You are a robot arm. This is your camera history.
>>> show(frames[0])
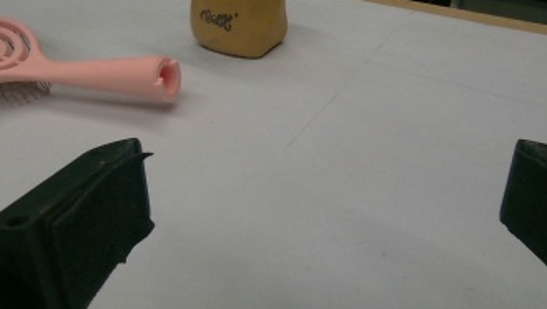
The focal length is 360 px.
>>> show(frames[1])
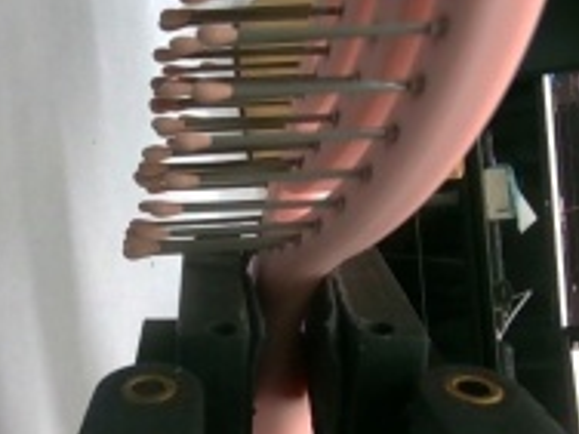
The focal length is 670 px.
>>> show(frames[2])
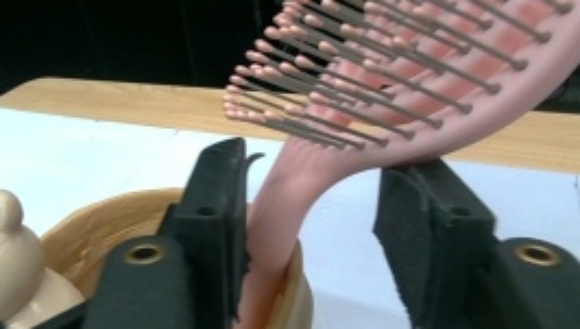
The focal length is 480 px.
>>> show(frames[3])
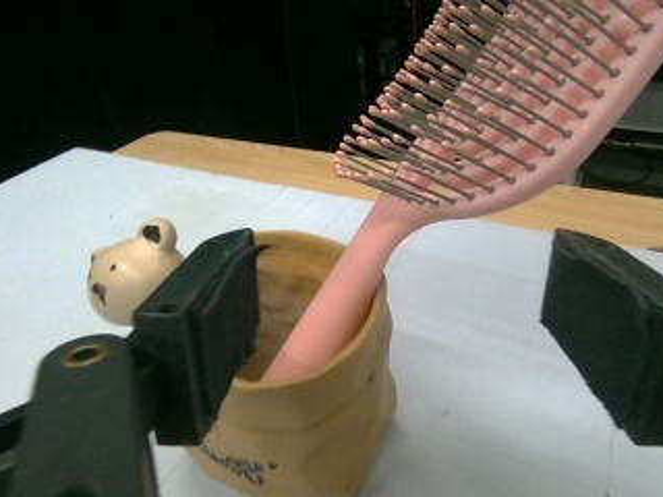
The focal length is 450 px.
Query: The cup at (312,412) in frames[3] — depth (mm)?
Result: 122 millimetres
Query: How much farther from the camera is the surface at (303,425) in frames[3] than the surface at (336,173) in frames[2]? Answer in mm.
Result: 35 millimetres
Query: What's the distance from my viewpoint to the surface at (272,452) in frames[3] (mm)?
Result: 130 millimetres
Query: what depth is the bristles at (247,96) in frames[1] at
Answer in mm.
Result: 87 millimetres
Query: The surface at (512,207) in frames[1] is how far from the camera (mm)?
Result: 1338 millimetres
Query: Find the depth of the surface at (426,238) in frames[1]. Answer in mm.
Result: 1744 millimetres
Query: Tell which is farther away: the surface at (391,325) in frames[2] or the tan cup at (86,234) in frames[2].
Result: The surface at (391,325) in frames[2]
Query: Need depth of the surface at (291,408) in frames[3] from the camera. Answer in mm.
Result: 119 millimetres
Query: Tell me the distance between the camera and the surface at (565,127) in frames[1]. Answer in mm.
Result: 1616 millimetres
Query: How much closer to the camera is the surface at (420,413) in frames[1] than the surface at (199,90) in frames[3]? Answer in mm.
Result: 1312 millimetres
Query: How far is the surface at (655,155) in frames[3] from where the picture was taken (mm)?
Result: 1587 millimetres
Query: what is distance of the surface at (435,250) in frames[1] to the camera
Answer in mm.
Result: 1745 millimetres
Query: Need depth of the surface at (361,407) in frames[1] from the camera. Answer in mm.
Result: 78 millimetres
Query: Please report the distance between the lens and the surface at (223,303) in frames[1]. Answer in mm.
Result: 84 millimetres
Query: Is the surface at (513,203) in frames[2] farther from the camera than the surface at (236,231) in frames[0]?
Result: Yes
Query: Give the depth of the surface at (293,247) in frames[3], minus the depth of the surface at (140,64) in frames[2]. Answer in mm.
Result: -1251 millimetres
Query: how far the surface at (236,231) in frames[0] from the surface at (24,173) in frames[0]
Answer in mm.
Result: 126 millimetres
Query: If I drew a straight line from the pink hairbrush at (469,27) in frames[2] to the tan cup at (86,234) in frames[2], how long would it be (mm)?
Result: 113 millimetres
